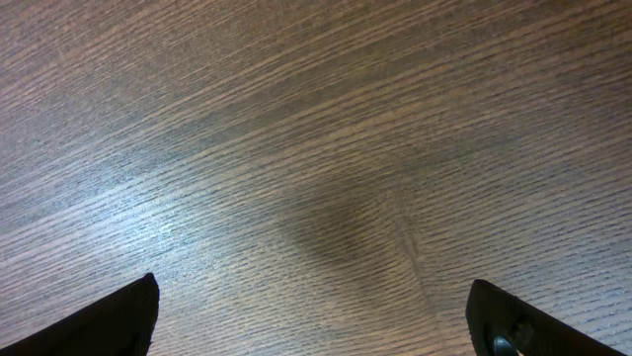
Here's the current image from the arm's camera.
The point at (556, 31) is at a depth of 12.3 cm.
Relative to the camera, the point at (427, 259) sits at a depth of 13.6 cm.
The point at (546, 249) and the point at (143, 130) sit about 18.3 cm from each other.
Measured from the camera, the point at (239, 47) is 14.1 cm away.
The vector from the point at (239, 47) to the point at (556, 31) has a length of 12.8 cm.
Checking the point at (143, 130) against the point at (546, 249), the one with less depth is the point at (546, 249).
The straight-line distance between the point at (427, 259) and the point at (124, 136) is 14.9 cm.
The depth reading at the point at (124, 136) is 15.2 cm.
